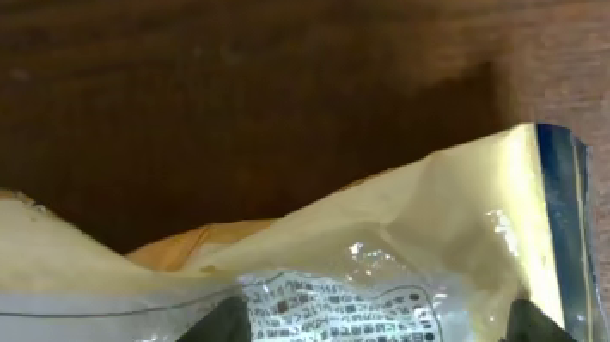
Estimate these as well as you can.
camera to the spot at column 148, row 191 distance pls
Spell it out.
Twelve centimetres.

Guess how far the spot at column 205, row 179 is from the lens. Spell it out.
Eleven centimetres.

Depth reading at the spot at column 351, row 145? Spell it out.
Ten centimetres.

